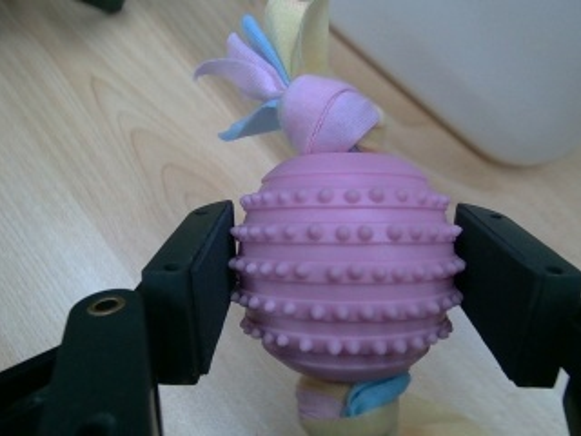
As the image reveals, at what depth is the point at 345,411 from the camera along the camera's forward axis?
8.1 centimetres

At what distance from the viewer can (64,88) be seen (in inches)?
9.24

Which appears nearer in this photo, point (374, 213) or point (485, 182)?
point (374, 213)

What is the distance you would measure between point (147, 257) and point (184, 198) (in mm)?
34

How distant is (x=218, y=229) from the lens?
8.8 cm

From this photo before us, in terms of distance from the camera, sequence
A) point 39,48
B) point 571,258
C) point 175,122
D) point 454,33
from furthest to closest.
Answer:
point 39,48 > point 175,122 > point 571,258 > point 454,33

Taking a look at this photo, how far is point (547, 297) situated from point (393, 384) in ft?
0.116

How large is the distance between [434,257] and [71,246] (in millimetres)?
185

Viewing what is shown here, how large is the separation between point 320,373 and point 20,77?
0.837 ft

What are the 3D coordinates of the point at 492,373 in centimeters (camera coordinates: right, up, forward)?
(9.2, -7.1, 17.4)

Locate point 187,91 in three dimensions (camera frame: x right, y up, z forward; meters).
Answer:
(-0.059, 0.073, 0.231)

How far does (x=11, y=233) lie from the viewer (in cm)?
20.6

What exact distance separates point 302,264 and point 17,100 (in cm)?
23.5

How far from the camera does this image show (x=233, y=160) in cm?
21.5

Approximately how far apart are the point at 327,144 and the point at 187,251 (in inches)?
1.61

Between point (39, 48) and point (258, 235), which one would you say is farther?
point (39, 48)

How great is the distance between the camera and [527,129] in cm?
16.5

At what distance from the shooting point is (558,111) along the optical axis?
149 mm

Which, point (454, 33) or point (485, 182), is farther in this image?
point (485, 182)

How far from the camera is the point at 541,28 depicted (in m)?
0.128

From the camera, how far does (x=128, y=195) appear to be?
210 millimetres

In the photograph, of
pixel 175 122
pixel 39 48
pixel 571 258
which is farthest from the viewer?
pixel 39 48

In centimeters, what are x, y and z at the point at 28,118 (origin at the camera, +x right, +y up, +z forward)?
(-14.7, 5.6, 22.9)
